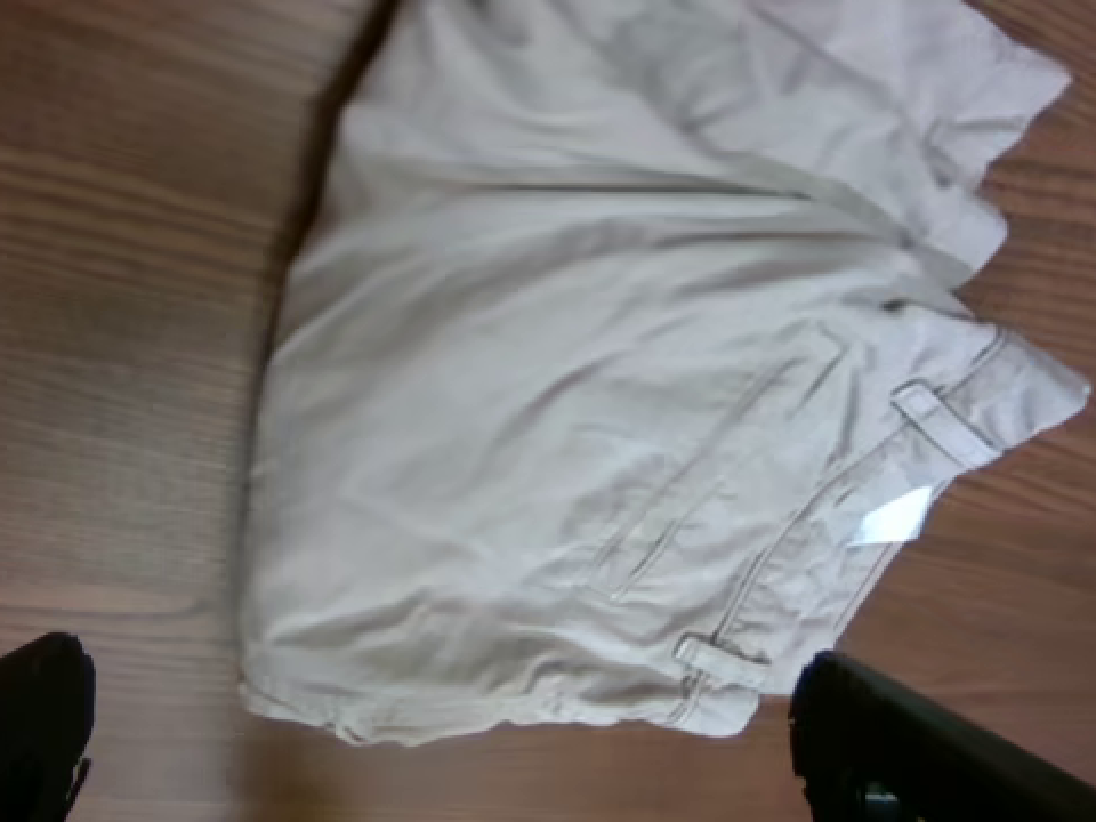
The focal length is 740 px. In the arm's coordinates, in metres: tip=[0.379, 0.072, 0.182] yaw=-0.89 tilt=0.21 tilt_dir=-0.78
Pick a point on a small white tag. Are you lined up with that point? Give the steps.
Small white tag: at (893, 524)
Going straight down, the gripper lands at: (338, 306)
Error right in the image ≈ 0.254 m
Error up in the image ≈ -0.120 m
Image right, in the arm's axes = (cos(yaw), sin(yaw)) = (cos(-0.89), sin(-0.89)) = (0.629, -0.777)
Image up, in the arm's axes = (-sin(yaw), cos(yaw)) = (0.777, 0.629)
Move = error right × image right + error up × image up = 0.254 × (0.629, -0.777) + (-0.120) × (0.777, 0.629) = (0.067, -0.273) m
New position = tip + move = (0.379, 0.072) + (0.067, -0.273) = (0.446, -0.201) m
Length of the move = √(0.067² + (-0.273)²) = 0.281 m
Lined up (within 0.02 m)? 0.281 ≥ 0.02, so no
